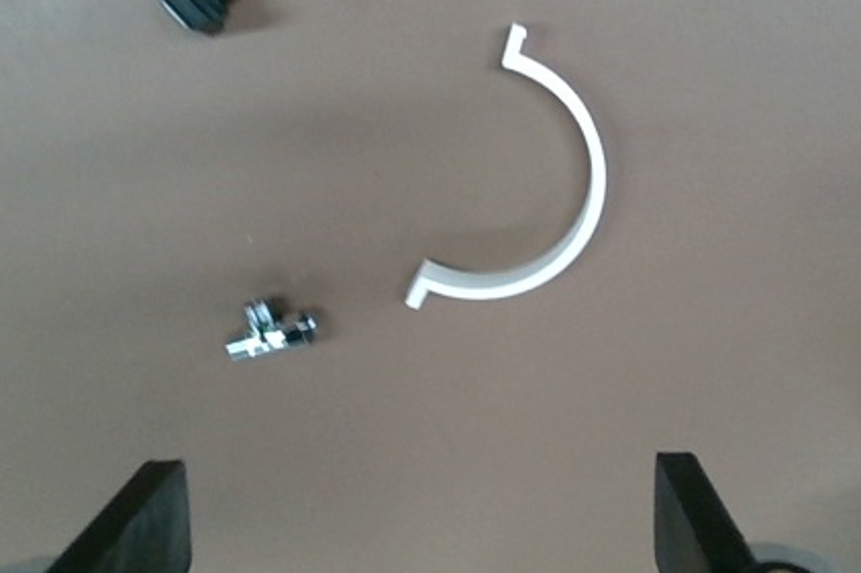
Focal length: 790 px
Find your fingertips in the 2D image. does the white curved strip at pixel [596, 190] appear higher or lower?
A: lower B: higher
B
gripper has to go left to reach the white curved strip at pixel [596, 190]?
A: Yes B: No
B
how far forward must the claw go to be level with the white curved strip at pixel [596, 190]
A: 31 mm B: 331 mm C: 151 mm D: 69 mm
B
